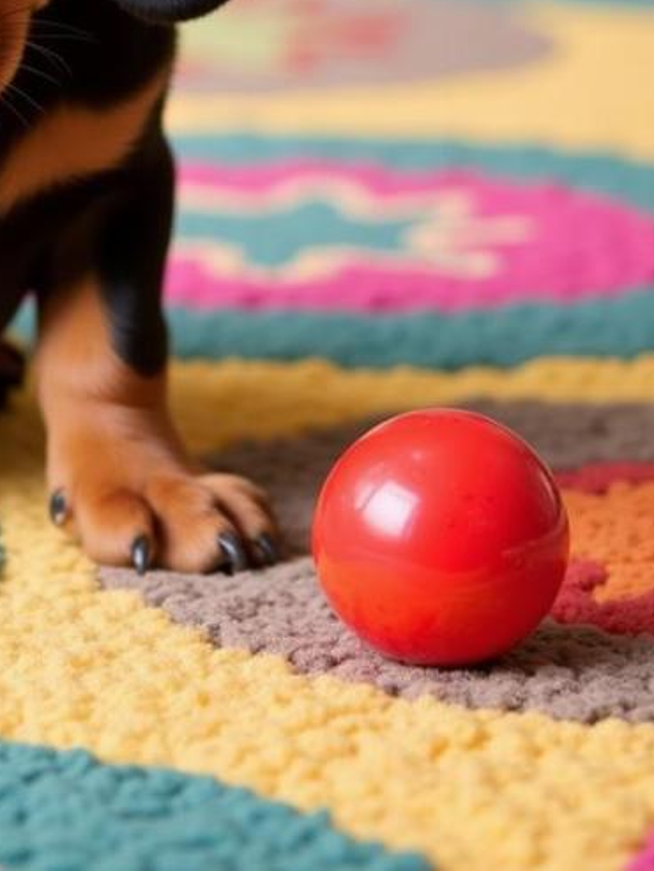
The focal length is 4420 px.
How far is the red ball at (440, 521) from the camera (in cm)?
73.5
